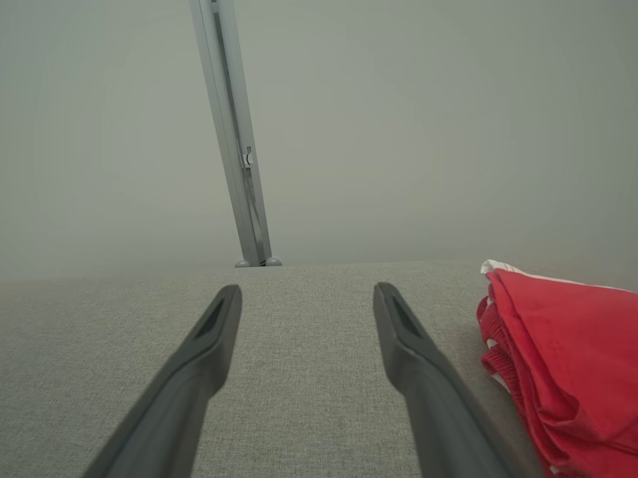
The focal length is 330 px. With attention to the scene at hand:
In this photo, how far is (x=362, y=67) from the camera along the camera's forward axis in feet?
2.045

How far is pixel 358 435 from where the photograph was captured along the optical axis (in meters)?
0.217

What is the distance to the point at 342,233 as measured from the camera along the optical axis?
760 millimetres

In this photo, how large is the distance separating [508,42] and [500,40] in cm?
1.4

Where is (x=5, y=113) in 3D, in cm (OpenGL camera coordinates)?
(-69.5, 28.2, -69.3)

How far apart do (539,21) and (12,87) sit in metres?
1.026

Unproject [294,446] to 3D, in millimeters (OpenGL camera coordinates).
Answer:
(-17, -141, -211)

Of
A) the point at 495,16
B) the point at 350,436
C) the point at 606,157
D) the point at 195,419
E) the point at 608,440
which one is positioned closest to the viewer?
the point at 195,419

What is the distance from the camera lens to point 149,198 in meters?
0.754

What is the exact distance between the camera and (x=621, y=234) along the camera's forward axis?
69.7 cm

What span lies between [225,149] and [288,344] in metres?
0.518

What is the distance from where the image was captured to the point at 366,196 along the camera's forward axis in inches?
28.34

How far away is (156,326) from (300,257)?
0.476 meters

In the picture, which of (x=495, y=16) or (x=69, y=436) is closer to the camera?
(x=69, y=436)

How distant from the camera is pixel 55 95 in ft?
2.207

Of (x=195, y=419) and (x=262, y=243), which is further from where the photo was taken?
(x=262, y=243)

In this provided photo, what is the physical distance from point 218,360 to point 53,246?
1.013m

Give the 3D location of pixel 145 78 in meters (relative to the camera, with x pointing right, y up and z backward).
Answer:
(-0.344, 0.319, -0.651)

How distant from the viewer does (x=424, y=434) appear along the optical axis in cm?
6.6

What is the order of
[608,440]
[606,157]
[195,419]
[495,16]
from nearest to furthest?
[195,419] < [608,440] < [495,16] < [606,157]

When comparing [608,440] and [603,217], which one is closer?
[608,440]

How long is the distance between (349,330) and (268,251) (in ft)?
1.663

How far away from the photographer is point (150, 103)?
0.670 metres
